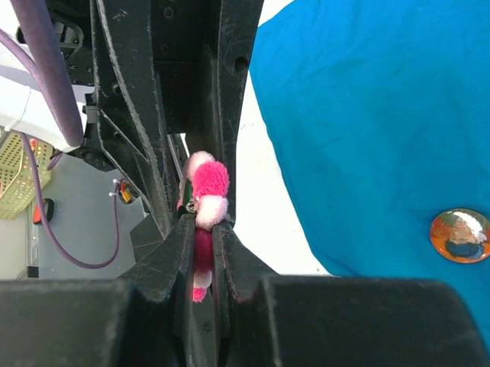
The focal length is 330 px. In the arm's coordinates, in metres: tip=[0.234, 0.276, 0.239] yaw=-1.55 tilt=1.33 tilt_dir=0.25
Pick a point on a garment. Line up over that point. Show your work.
Garment: pixel (395, 80)
Where the gripper would land: (372, 267)
Offset right in the image ≈ 0.056 m
Offset up in the image ≈ 0.181 m
Image right, in the arm's axes = (cos(yaw), sin(yaw)) = (cos(-1.55), sin(-1.55)) = (0.021, -1.000)
Image up, in the arm's axes = (-sin(yaw), cos(yaw)) = (1.000, 0.021)
Move = offset right · image right + offset up · image up = 0.056 · (0.021, -1.000) + 0.181 · (1.000, 0.021) = (0.182, -0.052) m
New position = tip + move = (0.234, 0.276) + (0.182, -0.052) = (0.416, 0.224) m
Distance to move = √(0.182² + (-0.052)²) = 0.189 m
Lined up to begin with (within 0.02 m)? 0.189 ≥ 0.02, so no
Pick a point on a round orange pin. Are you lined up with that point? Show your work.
Round orange pin: pixel (463, 235)
Where the gripper would land: (372, 267)
Offset right in the image ≈ 0.075 m
Offset up in the image ≈ 0.018 m
Image right, in the arm's axes = (cos(yaw), sin(yaw)) = (cos(-1.55), sin(-1.55)) = (0.021, -1.000)
Image up, in the arm's axes = (-sin(yaw), cos(yaw)) = (1.000, 0.021)
Move = offset right · image right + offset up · image up = 0.075 · (0.021, -1.000) + 0.018 · (1.000, 0.021) = (0.020, -0.075) m
New position = tip + move = (0.234, 0.276) + (0.020, -0.075) = (0.254, 0.201) m
Distance to move = √(0.020² + (-0.075)²) = 0.078 m
Lined up (within 0.02 m)? 0.078 ≥ 0.02, so no
